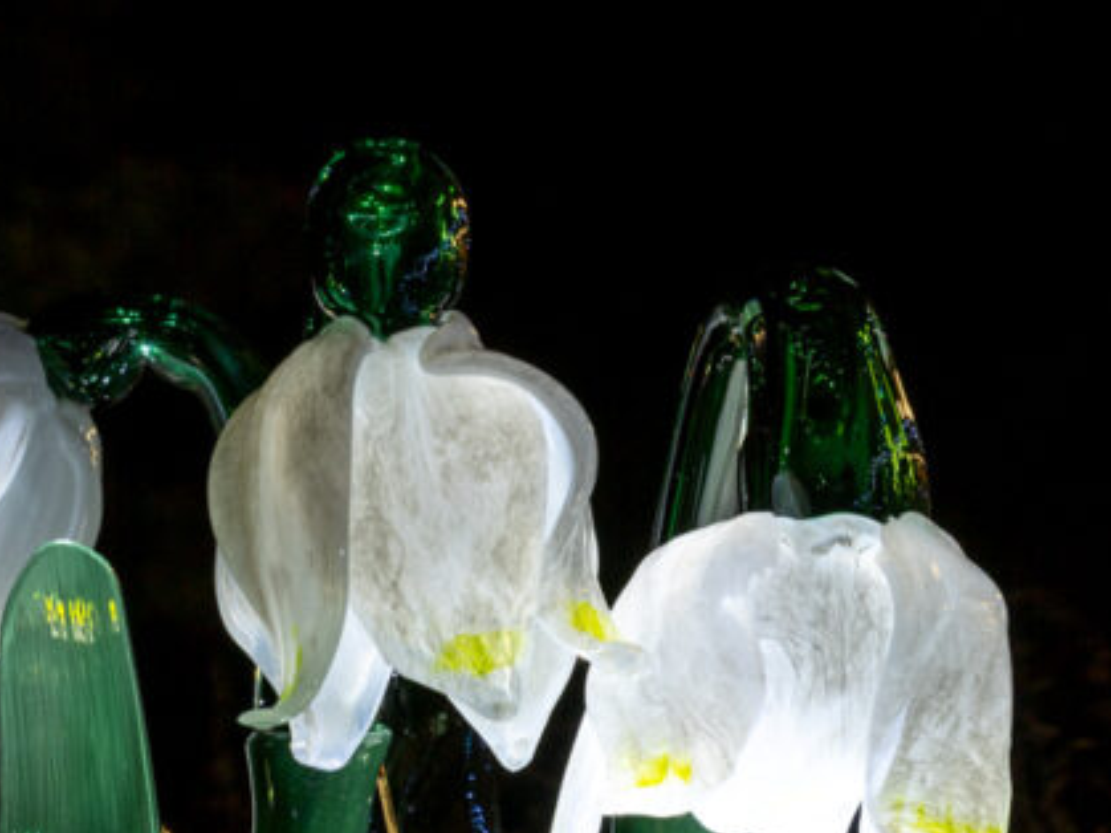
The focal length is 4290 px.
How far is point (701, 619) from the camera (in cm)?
171.2
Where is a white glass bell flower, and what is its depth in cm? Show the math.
Pixel: (407, 537)
Edges: (351, 319), (510, 765)
Size in pixels = √((510 − 351)² + (765 − 319)²) = 473 px
Physical size ≈ 18.6 cm
Distance = focal length × physical size / size in pixels = 4290 × 18.6 / 473 = 168.7 cm
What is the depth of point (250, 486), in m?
1.713
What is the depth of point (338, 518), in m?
1.684
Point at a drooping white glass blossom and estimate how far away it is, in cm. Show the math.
Pixel: (804, 699)
Edges: (587, 693), (1011, 704)
Size in pixels = √((1011 − 587)² + (704 − 693)²) = 424 px
Physical size ≈ 17.0 cm
Distance = focal length × physical size / size in pixels = 4290 × 17.0 / 424 = 172.0 cm
